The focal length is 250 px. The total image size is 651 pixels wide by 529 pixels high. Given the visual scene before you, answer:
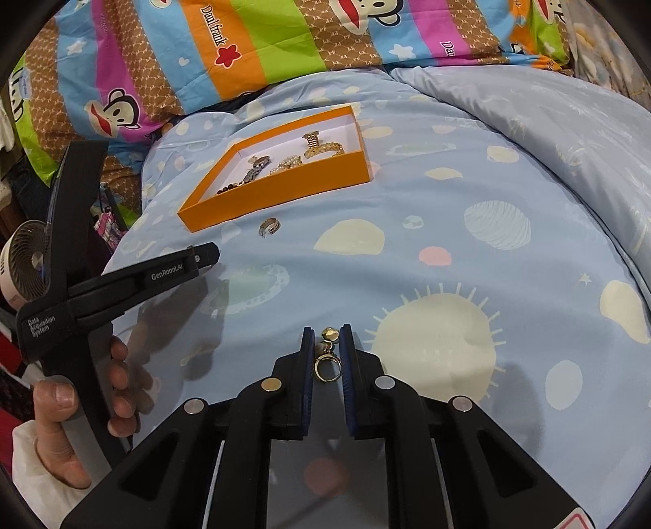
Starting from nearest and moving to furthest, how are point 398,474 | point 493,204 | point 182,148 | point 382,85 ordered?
point 398,474, point 493,204, point 382,85, point 182,148

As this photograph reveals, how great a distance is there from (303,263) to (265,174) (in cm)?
18.8

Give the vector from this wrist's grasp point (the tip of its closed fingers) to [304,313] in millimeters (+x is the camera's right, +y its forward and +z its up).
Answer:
(-14, 13, 14)

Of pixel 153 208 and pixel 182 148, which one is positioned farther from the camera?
pixel 182 148

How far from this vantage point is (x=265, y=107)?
0.504 metres

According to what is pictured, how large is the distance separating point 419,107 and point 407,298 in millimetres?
338

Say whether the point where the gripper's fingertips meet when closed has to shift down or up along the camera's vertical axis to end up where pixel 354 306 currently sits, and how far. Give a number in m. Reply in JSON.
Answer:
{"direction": "up", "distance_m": 0.019}

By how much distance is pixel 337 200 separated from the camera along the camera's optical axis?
0.202m

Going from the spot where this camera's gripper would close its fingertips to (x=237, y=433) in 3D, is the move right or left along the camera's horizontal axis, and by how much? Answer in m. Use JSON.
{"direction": "left", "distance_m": 0.025}

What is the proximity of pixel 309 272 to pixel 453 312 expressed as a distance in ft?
0.297

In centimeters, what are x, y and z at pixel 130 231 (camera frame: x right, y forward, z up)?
(-39.6, 39.0, 8.5)

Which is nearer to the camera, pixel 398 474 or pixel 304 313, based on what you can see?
pixel 398 474

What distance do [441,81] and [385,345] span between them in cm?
48.0

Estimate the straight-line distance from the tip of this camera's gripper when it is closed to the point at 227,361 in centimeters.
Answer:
6.3

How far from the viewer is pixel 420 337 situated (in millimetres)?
111

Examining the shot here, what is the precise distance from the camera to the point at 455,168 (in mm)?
187

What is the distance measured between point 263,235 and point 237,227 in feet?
0.140

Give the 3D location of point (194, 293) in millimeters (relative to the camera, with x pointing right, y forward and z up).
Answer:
(-109, 188, -16)

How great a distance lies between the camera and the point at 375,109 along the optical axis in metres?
0.346

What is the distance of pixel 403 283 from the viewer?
0.440ft

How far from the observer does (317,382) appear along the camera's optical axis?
11.3 cm

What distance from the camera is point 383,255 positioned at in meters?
0.151

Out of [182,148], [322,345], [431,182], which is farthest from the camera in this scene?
[182,148]

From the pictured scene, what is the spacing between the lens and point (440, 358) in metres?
0.102

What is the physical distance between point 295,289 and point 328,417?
0.263 ft

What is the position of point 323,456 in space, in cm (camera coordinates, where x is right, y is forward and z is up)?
(-0.1, 8.9, -7.9)

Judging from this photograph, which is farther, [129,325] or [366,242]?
[129,325]
